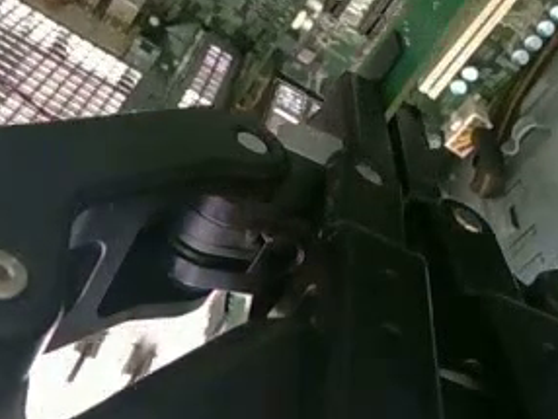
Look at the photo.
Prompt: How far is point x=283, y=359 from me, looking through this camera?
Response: 86 millimeters.

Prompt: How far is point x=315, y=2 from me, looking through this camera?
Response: 313 millimeters.

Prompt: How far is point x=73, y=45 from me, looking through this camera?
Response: 346 millimeters.

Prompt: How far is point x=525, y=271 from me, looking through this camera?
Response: 297 millimeters.

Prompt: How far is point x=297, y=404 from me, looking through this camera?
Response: 81 millimeters.

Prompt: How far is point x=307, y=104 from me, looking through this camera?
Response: 389 millimeters.

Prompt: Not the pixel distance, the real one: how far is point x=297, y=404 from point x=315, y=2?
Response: 255 millimeters.

